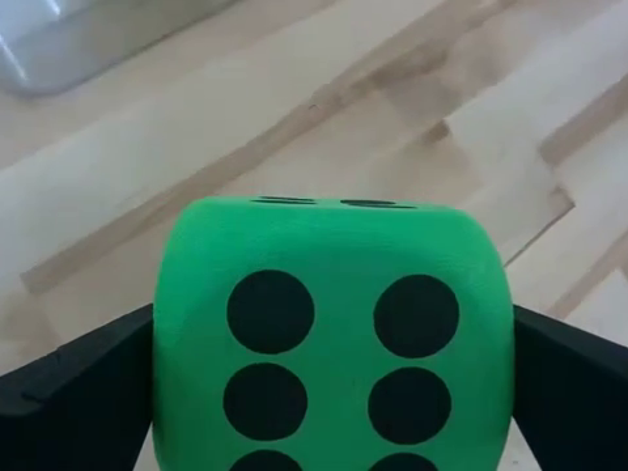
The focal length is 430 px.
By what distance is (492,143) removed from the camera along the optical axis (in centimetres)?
25.1

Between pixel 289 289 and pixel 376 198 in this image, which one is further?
pixel 376 198

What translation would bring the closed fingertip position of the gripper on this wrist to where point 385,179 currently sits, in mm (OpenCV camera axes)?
(33, -49, 117)

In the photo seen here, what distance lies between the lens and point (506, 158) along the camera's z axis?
0.252 m

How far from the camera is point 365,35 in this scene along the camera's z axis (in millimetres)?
240

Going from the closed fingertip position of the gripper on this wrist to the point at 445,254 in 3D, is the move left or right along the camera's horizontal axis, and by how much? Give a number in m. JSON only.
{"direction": "right", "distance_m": 0.021}

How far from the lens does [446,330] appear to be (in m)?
0.084

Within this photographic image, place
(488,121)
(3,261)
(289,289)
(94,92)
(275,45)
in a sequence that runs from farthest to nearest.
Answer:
(488,121), (275,45), (94,92), (3,261), (289,289)

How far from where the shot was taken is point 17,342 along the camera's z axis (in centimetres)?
16.4

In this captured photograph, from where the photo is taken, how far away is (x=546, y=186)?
257 mm

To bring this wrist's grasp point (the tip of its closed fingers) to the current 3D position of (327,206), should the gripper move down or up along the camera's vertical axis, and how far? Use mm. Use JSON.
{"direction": "up", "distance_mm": 26}

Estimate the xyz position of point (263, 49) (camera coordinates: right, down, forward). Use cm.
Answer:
(-2.6, -9.7, 22.0)

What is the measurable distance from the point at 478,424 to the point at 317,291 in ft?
0.141

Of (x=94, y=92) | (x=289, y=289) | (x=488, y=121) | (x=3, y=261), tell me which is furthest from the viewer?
(x=488, y=121)

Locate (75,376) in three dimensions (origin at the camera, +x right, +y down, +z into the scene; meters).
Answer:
(-0.037, 0.022, 0.063)

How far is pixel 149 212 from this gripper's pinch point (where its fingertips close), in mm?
116

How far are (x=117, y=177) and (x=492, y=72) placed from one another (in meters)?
0.223

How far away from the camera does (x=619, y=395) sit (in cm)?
6.9

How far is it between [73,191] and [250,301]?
0.463ft

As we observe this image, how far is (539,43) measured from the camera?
10.90 inches

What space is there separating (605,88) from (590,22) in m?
0.048

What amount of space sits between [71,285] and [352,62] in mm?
181

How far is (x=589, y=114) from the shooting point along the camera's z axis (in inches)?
10.94

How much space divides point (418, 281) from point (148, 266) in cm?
13.8

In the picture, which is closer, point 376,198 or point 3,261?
point 3,261

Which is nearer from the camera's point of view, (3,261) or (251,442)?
(251,442)

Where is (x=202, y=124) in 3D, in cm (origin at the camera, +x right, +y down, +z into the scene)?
(-5.4, -5.4, 20.3)
